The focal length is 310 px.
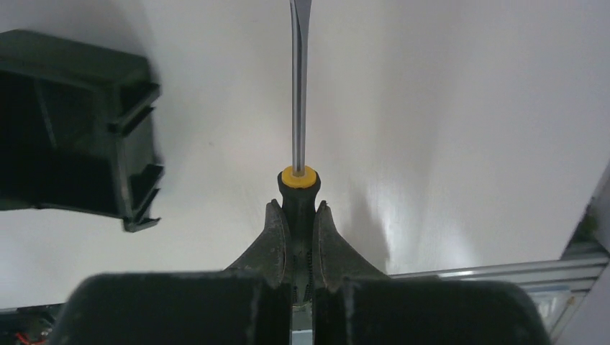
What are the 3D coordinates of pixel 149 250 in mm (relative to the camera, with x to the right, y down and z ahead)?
(-211, 104, 410)

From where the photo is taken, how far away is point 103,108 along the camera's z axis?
0.663ft

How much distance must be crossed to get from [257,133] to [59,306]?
18.07 inches

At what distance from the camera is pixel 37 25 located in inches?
9.55

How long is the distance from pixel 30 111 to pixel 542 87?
17.98 inches

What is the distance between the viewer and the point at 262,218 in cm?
37.4

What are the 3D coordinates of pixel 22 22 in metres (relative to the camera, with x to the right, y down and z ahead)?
(-0.224, -0.118, 0.242)

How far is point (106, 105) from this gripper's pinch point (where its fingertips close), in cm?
15.3

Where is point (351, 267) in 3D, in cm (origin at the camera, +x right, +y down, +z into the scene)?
(1.1, 2.3, 7.6)

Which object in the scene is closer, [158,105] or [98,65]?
[98,65]

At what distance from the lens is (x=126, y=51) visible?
255mm

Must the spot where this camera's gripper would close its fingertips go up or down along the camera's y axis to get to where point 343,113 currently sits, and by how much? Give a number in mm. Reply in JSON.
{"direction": "up", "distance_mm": 72}

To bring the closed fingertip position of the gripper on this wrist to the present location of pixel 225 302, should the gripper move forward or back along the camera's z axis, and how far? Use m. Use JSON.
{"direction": "back", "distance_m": 0.117}

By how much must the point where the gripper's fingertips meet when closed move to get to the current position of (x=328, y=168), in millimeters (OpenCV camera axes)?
(23, -21, 179)

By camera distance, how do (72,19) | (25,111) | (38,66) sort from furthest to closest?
(25,111) → (72,19) → (38,66)

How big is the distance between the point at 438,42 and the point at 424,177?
13.9 centimetres

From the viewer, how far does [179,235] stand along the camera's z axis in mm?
392

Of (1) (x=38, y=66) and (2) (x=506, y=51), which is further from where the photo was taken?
(2) (x=506, y=51)

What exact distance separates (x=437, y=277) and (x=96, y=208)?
41.7 cm

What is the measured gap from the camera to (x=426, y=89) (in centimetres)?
27.5

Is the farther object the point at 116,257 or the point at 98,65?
the point at 116,257

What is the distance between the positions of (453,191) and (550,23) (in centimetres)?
17.4

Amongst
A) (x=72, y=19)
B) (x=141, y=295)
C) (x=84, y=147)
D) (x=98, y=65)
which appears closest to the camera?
(x=141, y=295)

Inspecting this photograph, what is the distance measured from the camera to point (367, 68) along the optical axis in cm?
26.4

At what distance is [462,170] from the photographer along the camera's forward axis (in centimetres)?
32.7

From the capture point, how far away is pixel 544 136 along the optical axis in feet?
0.986
